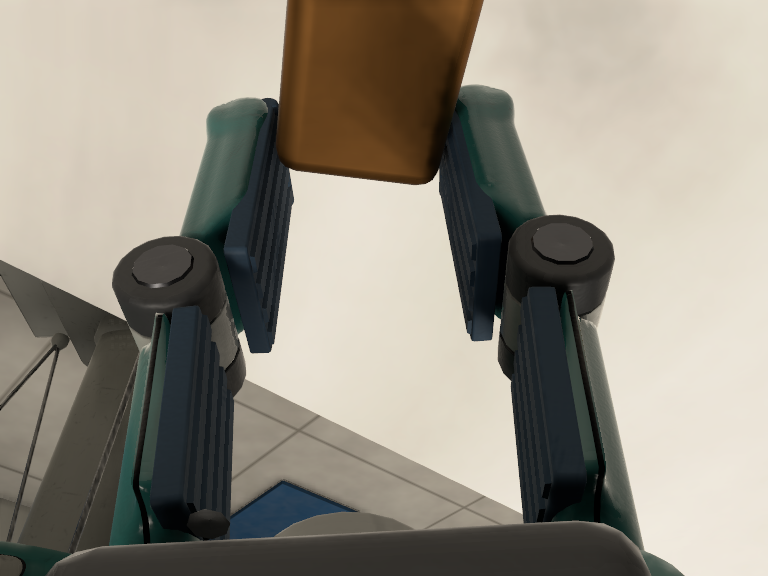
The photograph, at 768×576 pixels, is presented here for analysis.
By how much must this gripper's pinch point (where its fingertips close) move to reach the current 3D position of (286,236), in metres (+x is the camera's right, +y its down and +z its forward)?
(-0.015, 0.008, 0.005)

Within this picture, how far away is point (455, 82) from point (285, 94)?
1.10 inches

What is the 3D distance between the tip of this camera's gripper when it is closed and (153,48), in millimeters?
207

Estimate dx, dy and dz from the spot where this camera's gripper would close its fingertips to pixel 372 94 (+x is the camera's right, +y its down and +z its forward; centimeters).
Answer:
(0.2, -1.3, -1.7)

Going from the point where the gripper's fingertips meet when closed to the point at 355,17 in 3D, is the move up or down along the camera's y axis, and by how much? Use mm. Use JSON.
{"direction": "up", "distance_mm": 22}

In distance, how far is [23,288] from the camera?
121.3 centimetres

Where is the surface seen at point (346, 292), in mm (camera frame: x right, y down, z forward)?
(-21, 3, 404)

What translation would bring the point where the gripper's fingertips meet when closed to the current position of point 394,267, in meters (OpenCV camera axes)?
(0.009, 0.007, 0.257)

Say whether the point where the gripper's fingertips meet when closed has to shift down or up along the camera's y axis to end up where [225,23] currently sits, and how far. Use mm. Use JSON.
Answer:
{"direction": "up", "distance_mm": 90}

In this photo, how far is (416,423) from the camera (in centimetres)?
49.3

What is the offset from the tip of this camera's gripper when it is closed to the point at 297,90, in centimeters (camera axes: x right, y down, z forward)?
(-1.0, -1.4, -1.8)

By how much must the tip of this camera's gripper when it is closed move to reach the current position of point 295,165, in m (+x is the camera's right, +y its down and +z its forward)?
(-0.012, -0.003, -0.007)

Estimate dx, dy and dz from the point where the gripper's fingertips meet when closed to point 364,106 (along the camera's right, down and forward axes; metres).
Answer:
(0.000, -0.012, -0.016)

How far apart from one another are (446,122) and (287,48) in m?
0.03

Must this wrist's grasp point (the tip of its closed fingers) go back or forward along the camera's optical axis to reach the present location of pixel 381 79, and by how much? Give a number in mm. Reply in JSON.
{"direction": "back", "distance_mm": 19}

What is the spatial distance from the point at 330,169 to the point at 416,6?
0.03 m

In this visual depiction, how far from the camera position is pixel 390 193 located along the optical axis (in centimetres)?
35.8

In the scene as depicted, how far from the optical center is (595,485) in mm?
79

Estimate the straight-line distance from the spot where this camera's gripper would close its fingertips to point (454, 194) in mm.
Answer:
19

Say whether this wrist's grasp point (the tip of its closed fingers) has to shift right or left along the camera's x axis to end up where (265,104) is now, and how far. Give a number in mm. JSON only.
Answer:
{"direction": "left", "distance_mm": 18}
